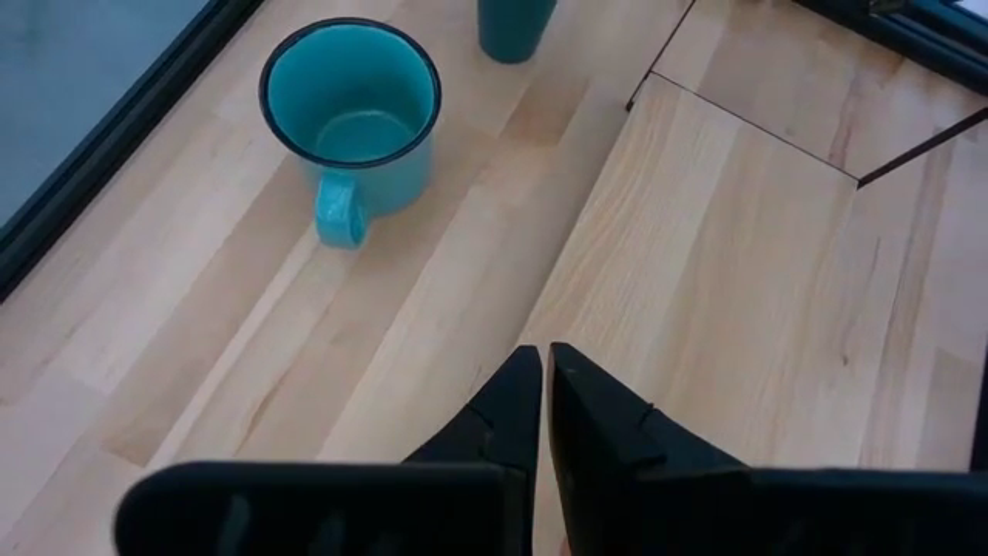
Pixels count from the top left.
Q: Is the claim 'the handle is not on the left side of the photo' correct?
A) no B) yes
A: A
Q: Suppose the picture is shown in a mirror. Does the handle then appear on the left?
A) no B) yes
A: A
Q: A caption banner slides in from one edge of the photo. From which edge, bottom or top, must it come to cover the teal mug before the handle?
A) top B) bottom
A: A
